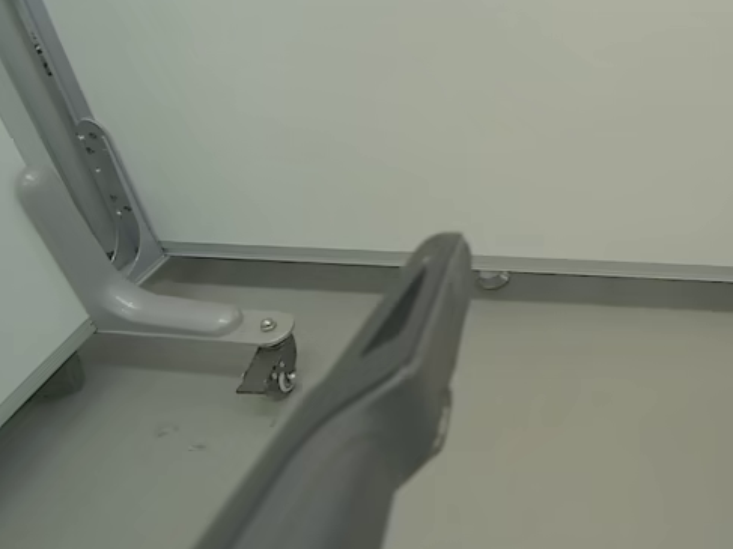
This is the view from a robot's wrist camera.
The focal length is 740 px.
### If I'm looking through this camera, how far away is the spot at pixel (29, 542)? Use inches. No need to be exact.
~30 inches

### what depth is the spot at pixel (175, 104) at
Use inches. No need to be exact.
~33 inches

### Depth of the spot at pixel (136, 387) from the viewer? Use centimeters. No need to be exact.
~90 centimeters

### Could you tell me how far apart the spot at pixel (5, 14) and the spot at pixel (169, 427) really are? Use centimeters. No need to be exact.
~43 centimeters

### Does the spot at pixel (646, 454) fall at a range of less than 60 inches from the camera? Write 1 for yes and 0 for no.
1

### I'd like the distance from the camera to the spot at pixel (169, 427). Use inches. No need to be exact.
~33 inches

